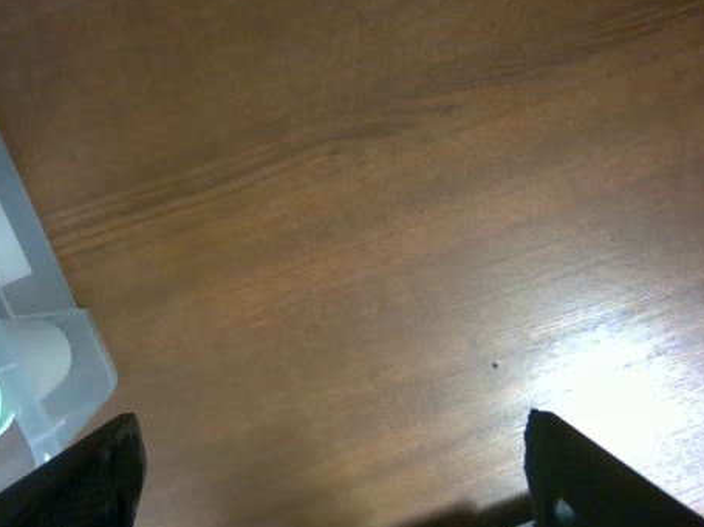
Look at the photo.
Q1. Of the two, the point at (319, 326) and the point at (112, 509), which is closest to the camera? Use a full sentence.
A1. Of the point at (319, 326) and the point at (112, 509), the camera is closer to the point at (112, 509).

Q2. How far away does the point at (478, 110) sit from the point where this was shot? Use a full sentence.
A2. The point at (478, 110) sits 39 cm from the camera.

Q3. If you measured straight from the point at (534, 260) to the point at (319, 326) with a ruler, what would you get? Use a full sentence.
A3. In the real scene, the point at (534, 260) and the point at (319, 326) are separated by 18 cm, point to point.

Q4. From the point at (633, 367), how far is the point at (478, 110)? Use a full sentence.
A4. The actual distance between the point at (633, 367) and the point at (478, 110) is close to 24 cm.

Q5. What's the length of the vector from the point at (112, 509) to the point at (645, 425)? Use a full sentence.
A5. Measured in 3D, the distance from the point at (112, 509) to the point at (645, 425) is 44 cm.

Q6. I'd like the distance from the camera to the point at (50, 184). Use a full sentence.
A6. From the viewpoint of this photo, the point at (50, 184) is 38 cm away.

Q7. does the camera sit more than 70 cm from the point at (633, 367)
Yes or no?
A7. no

Q8. Can you tell how far the point at (645, 425) is from the camera? Use a full sentence.
A8. The point at (645, 425) is at a depth of 42 cm.

